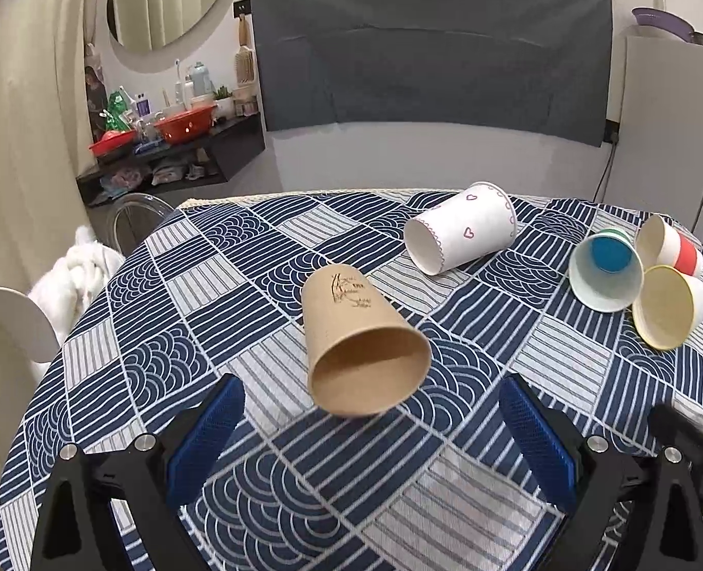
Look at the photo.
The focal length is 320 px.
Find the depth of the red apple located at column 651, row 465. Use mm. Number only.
Not in view
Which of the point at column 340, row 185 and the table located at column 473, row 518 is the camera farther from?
point at column 340, row 185
